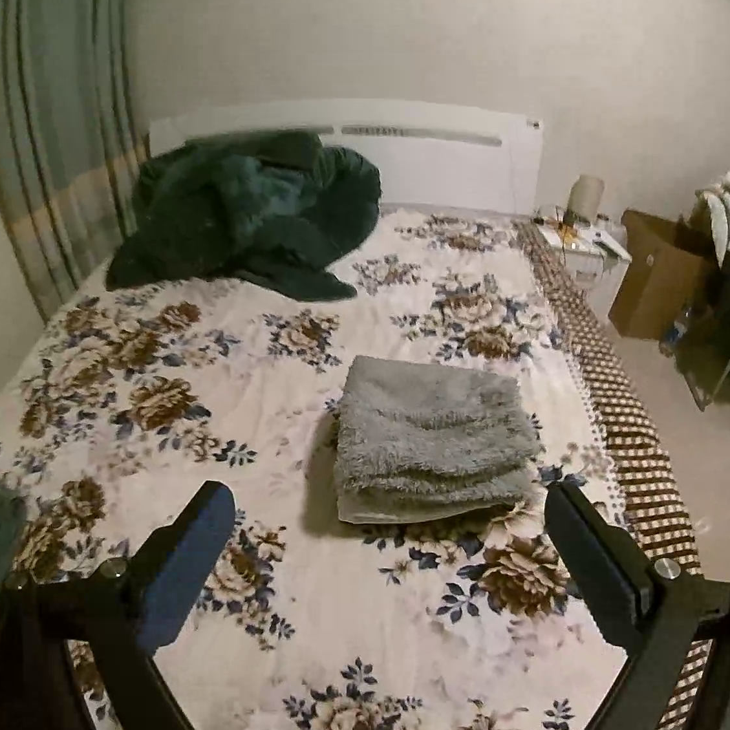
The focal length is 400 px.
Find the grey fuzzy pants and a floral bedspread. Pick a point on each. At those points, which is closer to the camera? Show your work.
Grey fuzzy pants: at (433, 442), depth ~ 54.0 cm
Floral bedspread: at (191, 397), depth ~ 79.5 cm
Depths: 54.0 < 79.5
Closer to the camera: grey fuzzy pants
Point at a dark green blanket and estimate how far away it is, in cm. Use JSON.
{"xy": [249, 216], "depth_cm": 102.3}
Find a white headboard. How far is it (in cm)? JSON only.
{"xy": [436, 145], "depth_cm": 150.3}
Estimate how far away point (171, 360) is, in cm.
86.6
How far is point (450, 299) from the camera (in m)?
1.12
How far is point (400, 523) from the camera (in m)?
0.64
